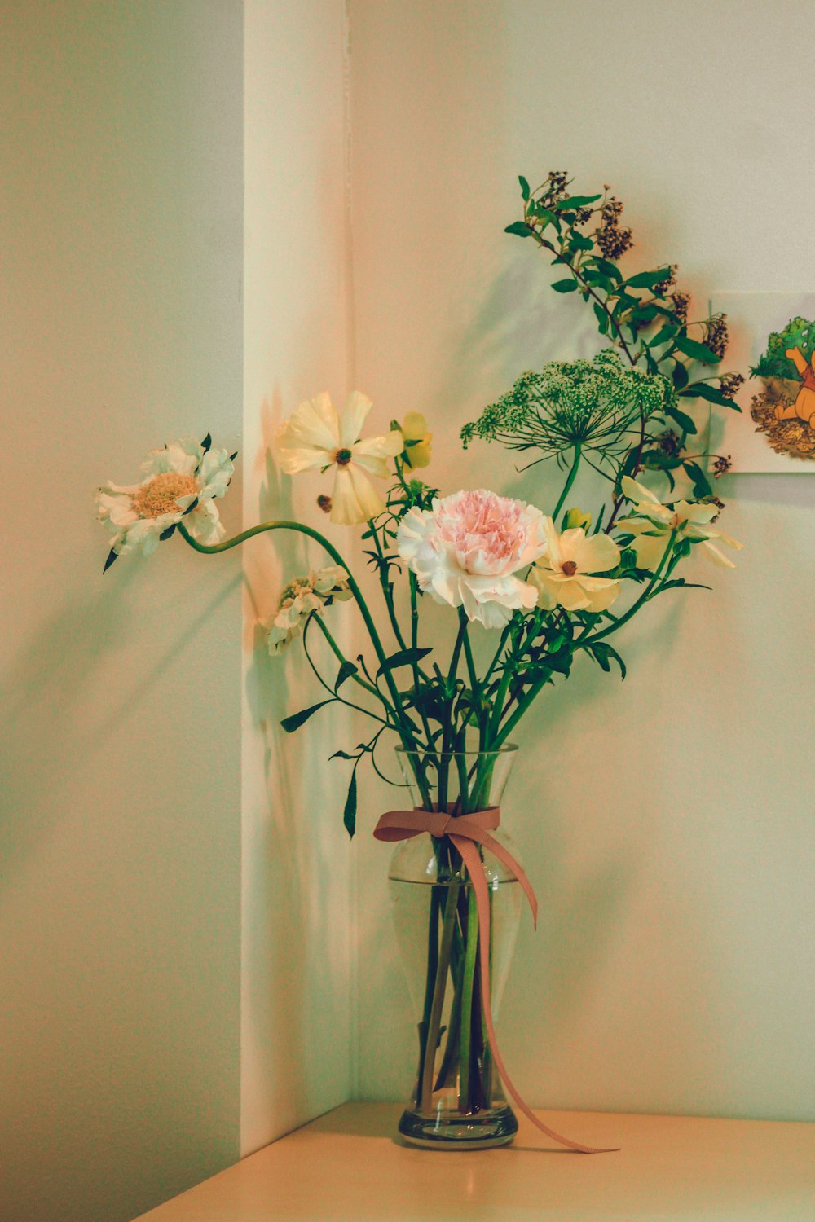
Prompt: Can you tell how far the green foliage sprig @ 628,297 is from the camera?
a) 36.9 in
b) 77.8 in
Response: a)

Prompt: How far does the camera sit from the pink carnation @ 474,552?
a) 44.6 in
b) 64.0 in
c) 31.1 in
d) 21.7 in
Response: c)

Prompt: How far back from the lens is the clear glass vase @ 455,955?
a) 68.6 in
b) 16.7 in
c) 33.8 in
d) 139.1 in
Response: c)

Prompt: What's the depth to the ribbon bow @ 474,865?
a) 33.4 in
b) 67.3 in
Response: a)

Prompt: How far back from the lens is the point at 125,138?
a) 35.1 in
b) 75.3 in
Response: a)

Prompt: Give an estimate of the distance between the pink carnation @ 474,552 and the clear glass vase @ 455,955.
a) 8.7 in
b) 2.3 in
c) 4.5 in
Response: a)

